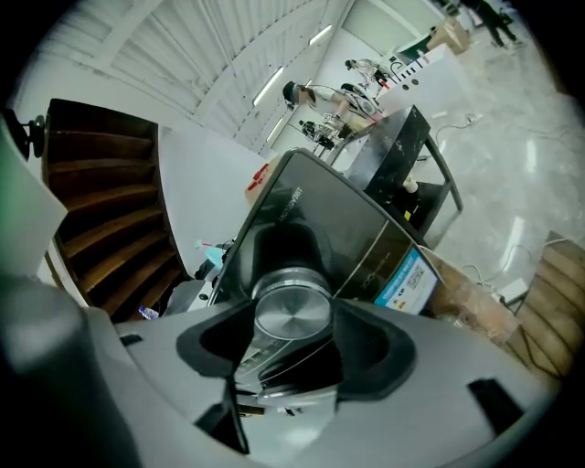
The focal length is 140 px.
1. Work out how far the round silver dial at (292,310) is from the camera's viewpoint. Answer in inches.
about 3.6in
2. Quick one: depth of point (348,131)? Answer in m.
about 1.049m
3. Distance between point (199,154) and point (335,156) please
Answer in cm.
about 142.7cm
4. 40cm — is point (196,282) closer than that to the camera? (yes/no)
no
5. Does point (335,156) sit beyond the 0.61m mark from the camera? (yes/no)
yes
